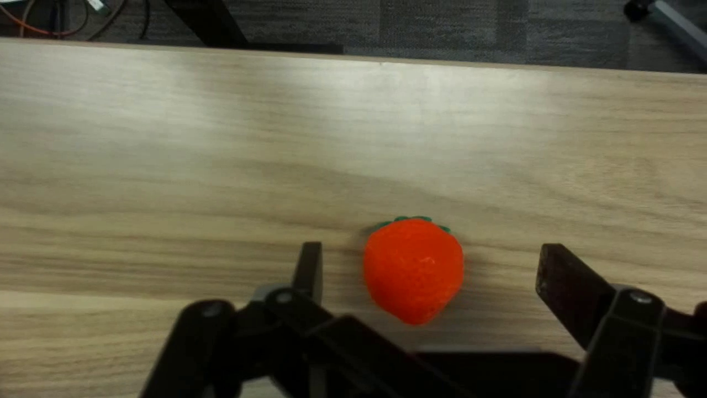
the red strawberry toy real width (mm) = 44
